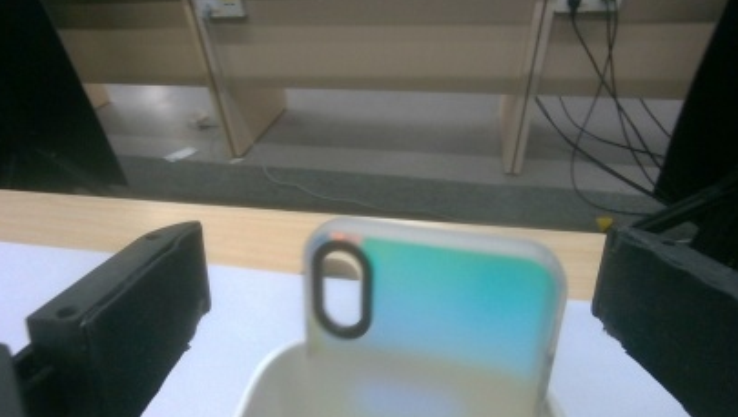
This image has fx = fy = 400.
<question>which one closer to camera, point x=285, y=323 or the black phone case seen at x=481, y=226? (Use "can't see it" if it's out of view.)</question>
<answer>can't see it</answer>
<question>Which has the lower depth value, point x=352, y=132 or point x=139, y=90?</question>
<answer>Looks like point x=352, y=132.</answer>
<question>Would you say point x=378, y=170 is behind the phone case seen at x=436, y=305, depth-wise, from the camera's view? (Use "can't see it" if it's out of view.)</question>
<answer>yes</answer>
